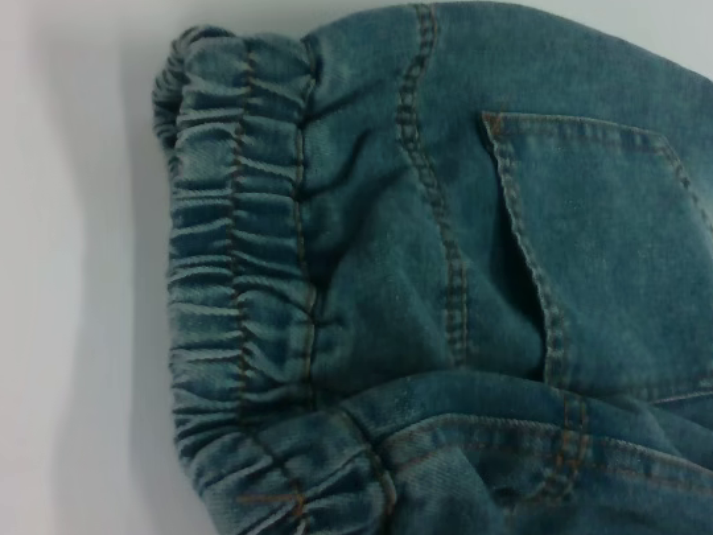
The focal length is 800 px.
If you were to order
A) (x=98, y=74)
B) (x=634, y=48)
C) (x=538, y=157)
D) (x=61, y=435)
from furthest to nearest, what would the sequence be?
(x=634, y=48), (x=538, y=157), (x=98, y=74), (x=61, y=435)

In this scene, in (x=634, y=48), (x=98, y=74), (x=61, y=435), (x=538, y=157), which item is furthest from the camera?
(x=634, y=48)

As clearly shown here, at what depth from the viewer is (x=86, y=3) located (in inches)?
9.07

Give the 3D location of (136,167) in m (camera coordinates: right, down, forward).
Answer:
(-0.061, -0.028, 0.225)

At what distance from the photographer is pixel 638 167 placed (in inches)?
13.73

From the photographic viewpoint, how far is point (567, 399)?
265 millimetres

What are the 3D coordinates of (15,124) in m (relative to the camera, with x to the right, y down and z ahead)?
(-0.088, -0.037, 0.209)

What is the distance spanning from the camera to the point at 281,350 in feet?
0.743

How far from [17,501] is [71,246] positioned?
0.064 meters

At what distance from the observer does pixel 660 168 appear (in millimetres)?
357

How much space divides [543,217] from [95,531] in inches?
7.60

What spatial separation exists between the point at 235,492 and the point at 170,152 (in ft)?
0.314

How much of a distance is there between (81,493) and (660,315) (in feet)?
0.751

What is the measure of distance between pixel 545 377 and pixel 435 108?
0.331 ft

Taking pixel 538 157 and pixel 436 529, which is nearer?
pixel 436 529

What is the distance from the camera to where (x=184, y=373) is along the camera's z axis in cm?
21.2

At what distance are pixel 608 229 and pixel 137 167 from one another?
19.0 cm

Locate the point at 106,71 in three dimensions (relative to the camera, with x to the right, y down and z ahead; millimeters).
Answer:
(-70, -55, 228)

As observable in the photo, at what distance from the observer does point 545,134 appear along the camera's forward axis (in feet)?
1.053

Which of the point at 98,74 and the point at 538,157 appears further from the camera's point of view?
the point at 538,157

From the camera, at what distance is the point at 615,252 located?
1.058 ft

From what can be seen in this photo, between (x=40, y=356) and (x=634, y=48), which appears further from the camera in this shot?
(x=634, y=48)

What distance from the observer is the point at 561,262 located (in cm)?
30.2
